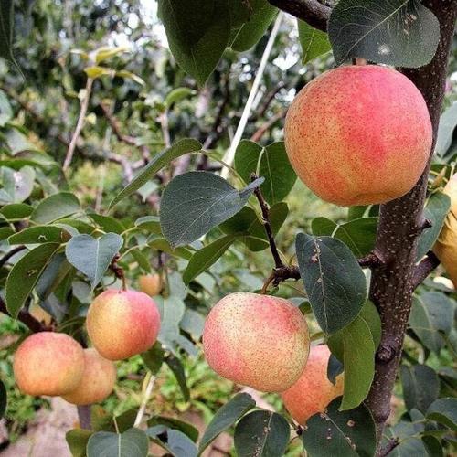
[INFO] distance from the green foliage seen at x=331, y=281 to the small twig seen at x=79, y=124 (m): 1.036
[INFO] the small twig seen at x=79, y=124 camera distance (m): 1.552
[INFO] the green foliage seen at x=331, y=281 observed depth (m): 0.599
